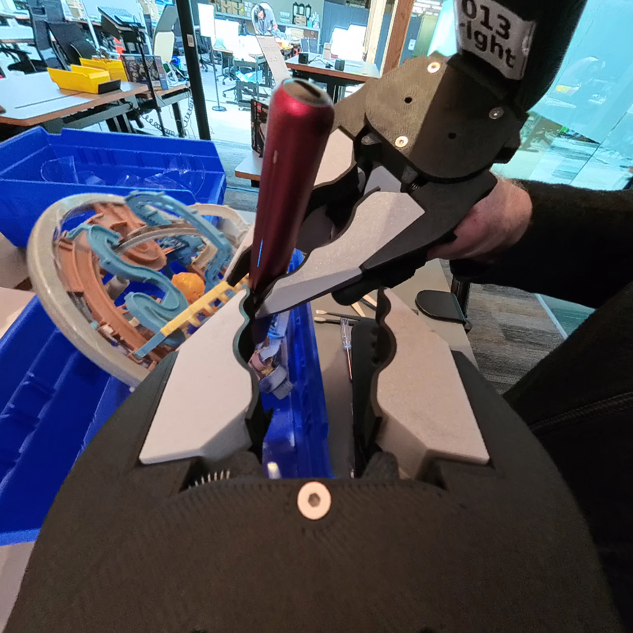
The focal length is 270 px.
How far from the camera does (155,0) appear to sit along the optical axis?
483.3 centimetres

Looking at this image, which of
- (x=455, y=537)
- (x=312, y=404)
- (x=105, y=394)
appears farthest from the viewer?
(x=105, y=394)

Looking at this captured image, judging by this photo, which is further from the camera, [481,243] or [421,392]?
[481,243]

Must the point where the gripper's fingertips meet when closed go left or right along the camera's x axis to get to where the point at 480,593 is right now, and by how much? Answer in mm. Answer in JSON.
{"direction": "right", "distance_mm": 24}

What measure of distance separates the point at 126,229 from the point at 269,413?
19.8 centimetres

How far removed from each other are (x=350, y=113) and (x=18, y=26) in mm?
6562

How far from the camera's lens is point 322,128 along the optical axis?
0.079 m

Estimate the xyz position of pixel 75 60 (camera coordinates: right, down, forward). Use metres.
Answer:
(-2.235, -2.376, 2.465)

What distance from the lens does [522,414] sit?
22.4cm

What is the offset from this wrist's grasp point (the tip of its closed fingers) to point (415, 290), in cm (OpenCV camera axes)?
(15.9, -2.6, 27.3)

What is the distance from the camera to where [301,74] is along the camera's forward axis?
211.6 cm

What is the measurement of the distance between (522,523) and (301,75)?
9.394 ft

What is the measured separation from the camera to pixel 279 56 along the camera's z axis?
1.655 m

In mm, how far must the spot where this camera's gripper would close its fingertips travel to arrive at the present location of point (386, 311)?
51

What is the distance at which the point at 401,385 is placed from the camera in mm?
77

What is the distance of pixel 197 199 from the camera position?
53.0cm

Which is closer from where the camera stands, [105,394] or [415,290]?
[105,394]

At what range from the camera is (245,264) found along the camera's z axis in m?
0.145

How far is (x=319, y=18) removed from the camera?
496.2 centimetres

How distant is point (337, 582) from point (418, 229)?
125 millimetres

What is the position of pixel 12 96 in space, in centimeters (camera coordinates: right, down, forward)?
(-184.1, -133.0, 160.8)

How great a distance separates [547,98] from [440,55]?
374.7cm

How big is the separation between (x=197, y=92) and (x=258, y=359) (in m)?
1.401

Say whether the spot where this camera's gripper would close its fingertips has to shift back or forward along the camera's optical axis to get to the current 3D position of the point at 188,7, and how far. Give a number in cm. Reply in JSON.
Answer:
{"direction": "forward", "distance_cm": 78.2}

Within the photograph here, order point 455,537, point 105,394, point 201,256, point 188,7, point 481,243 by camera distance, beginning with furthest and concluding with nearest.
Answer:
point 188,7
point 105,394
point 201,256
point 481,243
point 455,537

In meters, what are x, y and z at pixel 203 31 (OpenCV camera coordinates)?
(-1.689, -4.276, 3.984)

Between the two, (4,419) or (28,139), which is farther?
(28,139)
